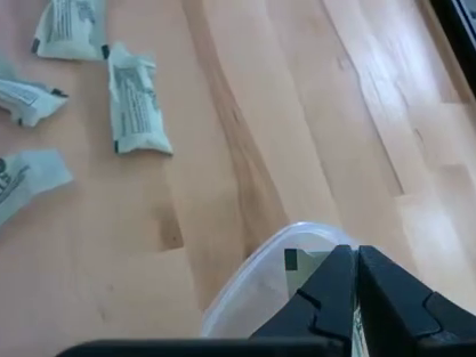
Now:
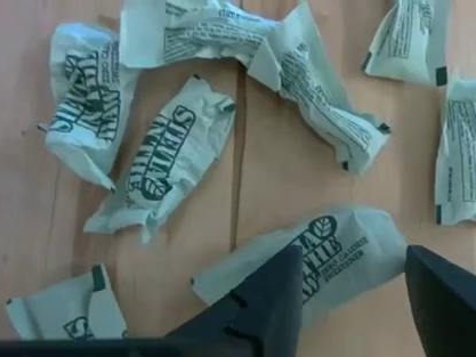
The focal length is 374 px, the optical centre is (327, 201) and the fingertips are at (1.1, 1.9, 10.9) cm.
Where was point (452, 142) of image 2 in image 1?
[121, 95]
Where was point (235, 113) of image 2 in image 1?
out of view
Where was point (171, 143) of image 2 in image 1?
out of view
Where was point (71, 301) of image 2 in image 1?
out of view
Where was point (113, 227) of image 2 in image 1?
out of view
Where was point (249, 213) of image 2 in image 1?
out of view
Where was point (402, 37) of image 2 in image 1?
[63, 25]
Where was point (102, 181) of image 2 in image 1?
out of view
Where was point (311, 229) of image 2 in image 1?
out of view
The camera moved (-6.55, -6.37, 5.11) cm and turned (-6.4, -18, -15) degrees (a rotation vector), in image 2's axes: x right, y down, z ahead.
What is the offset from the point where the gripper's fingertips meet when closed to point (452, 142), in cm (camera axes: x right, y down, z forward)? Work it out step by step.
Match in image 1: (121, 95)
Lens distortion: small
Without the rotation = (121, 95) rotated by (6.4, 18, 15) degrees = (285, 29)
Parallax in x = 285 - 452 = -167 px
Pixels from centre = 285 - 327 = -42 px
Depth = (focal length * move right - pixels from centre * move ahead) / parallax = (374 * (-6.55) - (-42) * 5.11) / (-167) = (-2449.7 - (-214.62)) / (-167) = -2235.08 / (-167) = 13.4 cm
Right of the camera = (x - centre x) * depth / focal length = (452 - 327) * 13.4 / 374 = 4.5 cm
Down from the camera = (y - centre y) * depth / focal length = (142 - 201) * 13.4 / 374 = -2.1 cm
From the fingertips = (right, down, depth) - fingertips = (4.5, -2.1, 13.4) - (1.1, 1.9, 10.9) = (3.4, -4.0, 2.5) cm
If I closed now, would that point be between the fingertips? no
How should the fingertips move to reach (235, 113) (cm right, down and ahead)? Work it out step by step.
Match in image 1: out of view, so can't triangulate
Depth by eye ≈ 12.1 cm
Right of the camera = (x - centre x) * depth / focal length = (235 - 327) * 12.1 / 374 = -3.0 cm
Down from the camera = (y - centre y) * depth / focal length = (113 - 201) * 12.1 / 374 = -2.8 cm
From the fingertips = (right, down, depth) - fingertips = (-3.0, -2.8, 12.1) - (1.1, 1.9, 10.9) = (-4.1, -4.7, 1.2) cm
If I closed now, would that point be between the fingertips? no
